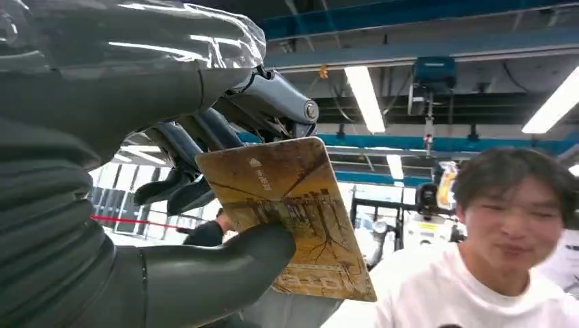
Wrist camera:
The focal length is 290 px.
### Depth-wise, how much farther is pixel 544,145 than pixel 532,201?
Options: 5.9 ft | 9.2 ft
9.2 ft

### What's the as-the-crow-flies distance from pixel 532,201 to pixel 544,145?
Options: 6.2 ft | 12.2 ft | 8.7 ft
12.2 ft

